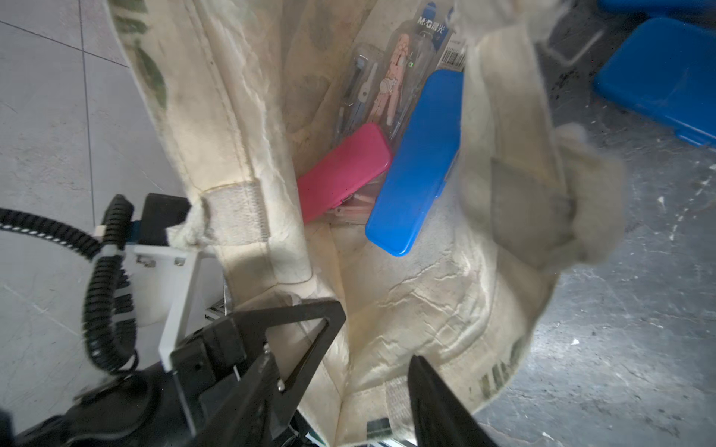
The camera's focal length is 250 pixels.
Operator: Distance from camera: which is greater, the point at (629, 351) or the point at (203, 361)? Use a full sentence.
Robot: From the camera's viewpoint, the farther of the point at (629, 351) and the point at (203, 361) is the point at (629, 351).
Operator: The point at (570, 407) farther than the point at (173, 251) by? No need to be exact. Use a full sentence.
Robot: Subtracting the depth of the point at (173, 251) from that of the point at (570, 407) gives 92 mm.
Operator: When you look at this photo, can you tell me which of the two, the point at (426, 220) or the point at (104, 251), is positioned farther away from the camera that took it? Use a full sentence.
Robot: Of the point at (426, 220) and the point at (104, 251), the one with the larger depth is the point at (426, 220).
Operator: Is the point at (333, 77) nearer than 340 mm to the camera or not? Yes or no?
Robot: yes
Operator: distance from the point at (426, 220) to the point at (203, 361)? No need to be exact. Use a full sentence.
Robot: Taking depth into account, the point at (426, 220) and the point at (203, 361) are 200 mm apart.
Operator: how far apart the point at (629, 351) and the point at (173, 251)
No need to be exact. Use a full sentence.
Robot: The segment joining the point at (629, 351) and the point at (173, 251) has a length of 341 mm.
